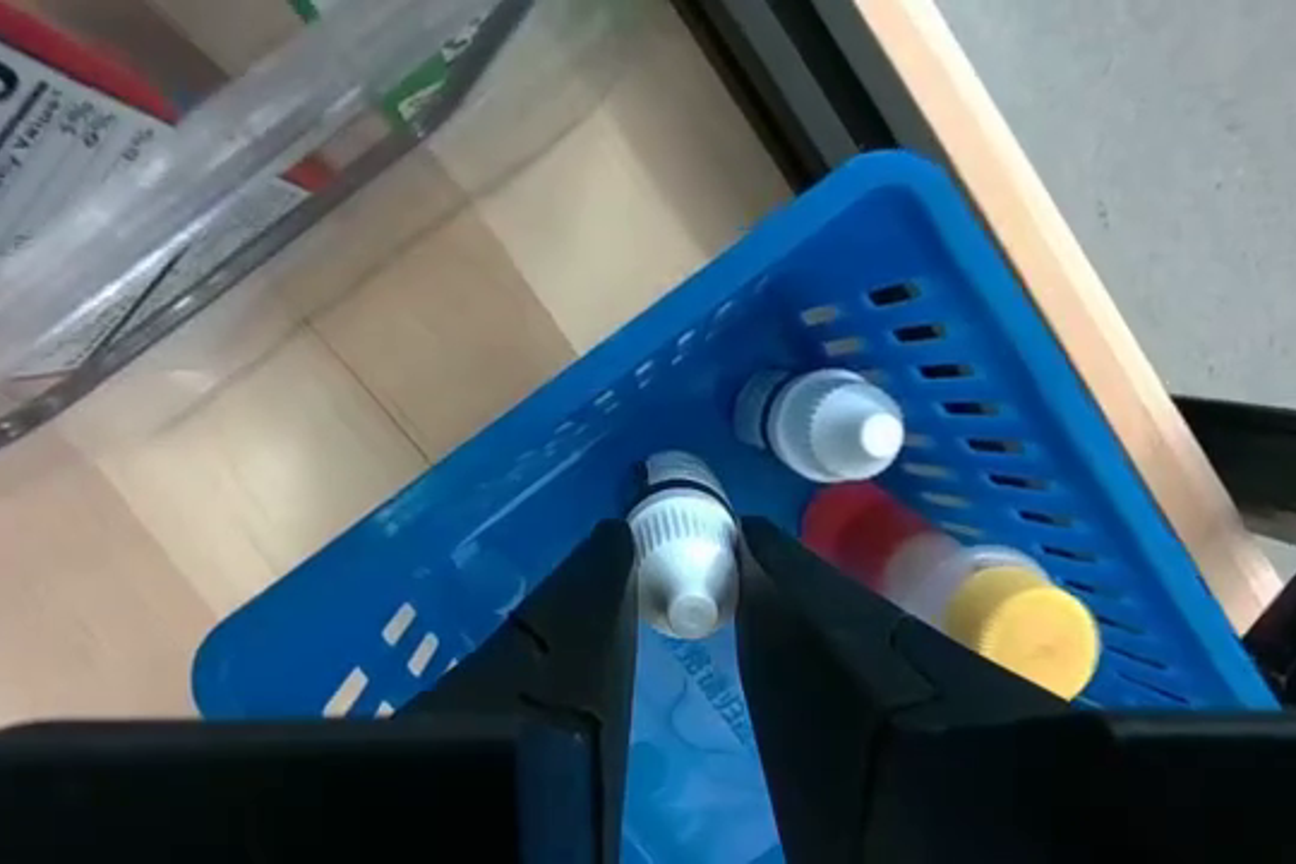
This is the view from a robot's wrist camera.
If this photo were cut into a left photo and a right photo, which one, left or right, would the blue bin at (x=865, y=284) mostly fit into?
Right
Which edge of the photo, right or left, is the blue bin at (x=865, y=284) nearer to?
Right
